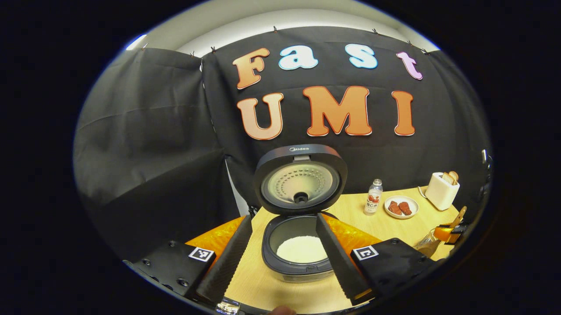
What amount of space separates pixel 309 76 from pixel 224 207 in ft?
3.927

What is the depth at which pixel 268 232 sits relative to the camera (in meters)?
0.352

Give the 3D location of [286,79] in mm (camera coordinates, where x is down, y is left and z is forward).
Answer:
(-528, -40, 689)

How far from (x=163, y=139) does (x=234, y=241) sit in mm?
749

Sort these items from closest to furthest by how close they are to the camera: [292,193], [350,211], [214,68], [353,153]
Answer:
[292,193]
[350,211]
[353,153]
[214,68]

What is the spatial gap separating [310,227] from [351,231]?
0.367 meters

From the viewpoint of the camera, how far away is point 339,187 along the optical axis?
1.132ft

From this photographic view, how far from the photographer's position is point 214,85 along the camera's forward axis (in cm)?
84.5

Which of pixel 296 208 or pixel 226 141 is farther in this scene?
pixel 226 141

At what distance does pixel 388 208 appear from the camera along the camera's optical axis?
495 mm

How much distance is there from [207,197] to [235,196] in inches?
14.79

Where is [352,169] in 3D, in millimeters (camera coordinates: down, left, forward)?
(61, -406, 713)

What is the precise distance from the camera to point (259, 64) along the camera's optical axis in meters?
0.698

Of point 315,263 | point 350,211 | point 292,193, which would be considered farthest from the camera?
point 350,211

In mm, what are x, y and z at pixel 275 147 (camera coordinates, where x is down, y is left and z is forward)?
(-87, 28, 862)

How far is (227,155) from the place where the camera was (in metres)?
1.046

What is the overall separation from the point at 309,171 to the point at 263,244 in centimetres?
25.0

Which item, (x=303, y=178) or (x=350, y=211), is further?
(x=350, y=211)

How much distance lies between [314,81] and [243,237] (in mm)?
816

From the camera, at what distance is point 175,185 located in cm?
58.1

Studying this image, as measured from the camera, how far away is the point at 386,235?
1.172 ft

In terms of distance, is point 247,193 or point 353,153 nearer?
point 353,153

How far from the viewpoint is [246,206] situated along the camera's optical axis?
1.229 meters
